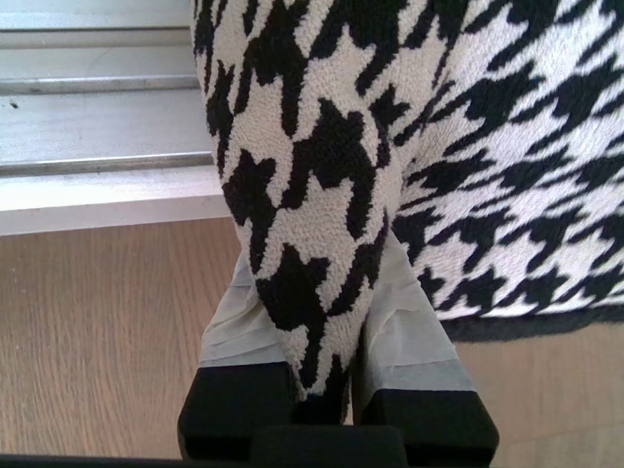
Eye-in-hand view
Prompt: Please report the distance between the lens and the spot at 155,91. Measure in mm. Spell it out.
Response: two hundred twenty-six millimetres

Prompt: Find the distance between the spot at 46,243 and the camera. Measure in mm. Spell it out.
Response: two hundred eighty-three millimetres

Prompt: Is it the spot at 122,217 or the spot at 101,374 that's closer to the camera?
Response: the spot at 122,217

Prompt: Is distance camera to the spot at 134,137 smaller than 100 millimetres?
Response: no

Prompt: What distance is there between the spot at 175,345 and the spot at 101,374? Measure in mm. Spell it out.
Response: fifty-six millimetres

